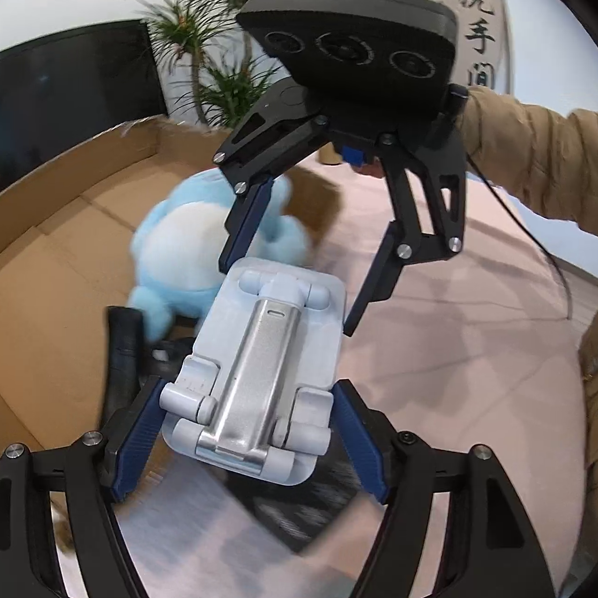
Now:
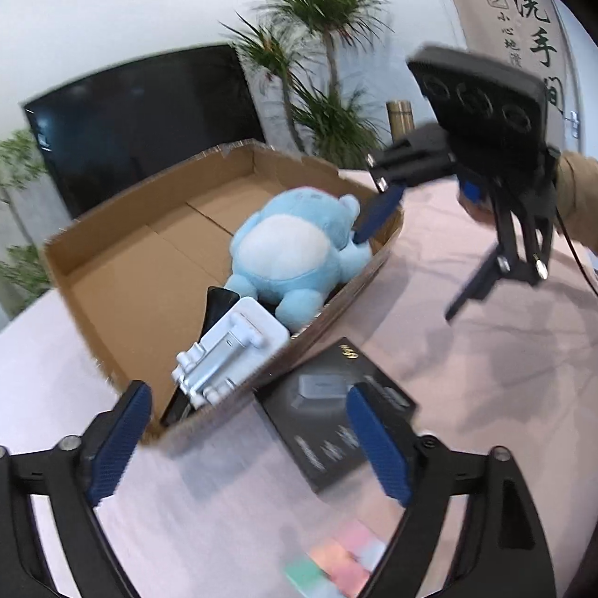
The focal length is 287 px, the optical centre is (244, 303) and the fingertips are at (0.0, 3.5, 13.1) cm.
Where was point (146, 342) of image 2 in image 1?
[42, 382]
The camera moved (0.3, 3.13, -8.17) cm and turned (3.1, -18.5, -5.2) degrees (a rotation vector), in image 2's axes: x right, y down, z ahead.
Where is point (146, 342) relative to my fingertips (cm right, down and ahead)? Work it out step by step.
In image 1: (42, 382)
Lens distortion: too large to triangulate
Depth: about 32.7 cm
Right of the camera: about -11.6 cm
Down from the camera: about 4.6 cm
From the fingertips = (right, down, depth) - fingertips = (-11.6, 4.6, 32.7) - (0.0, 3.5, 13.1) = (-11.6, 1.1, 19.6) cm
Between the fingers? no
